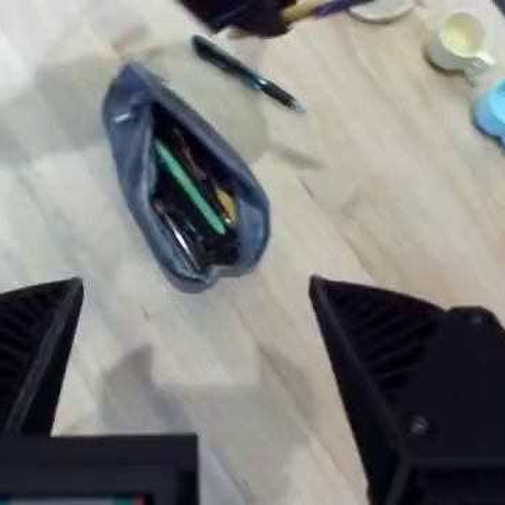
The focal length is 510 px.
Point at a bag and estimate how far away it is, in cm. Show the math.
Position in the image: (191, 190)
Endpoints: (126, 66), (235, 274)
Span in pixels = sqrt((235 - 126)**2 + (274 - 66)**2) = 235 px
Actual span ~ 22.0 cm
Distance = focal length * actual span / span in pixels = 510 * 22.0 / 235 = 47.7 cm
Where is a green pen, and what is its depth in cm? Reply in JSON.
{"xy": [166, 156], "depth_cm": 49.4}
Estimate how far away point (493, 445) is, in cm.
10.4
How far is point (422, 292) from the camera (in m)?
0.53
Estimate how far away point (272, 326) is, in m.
0.51
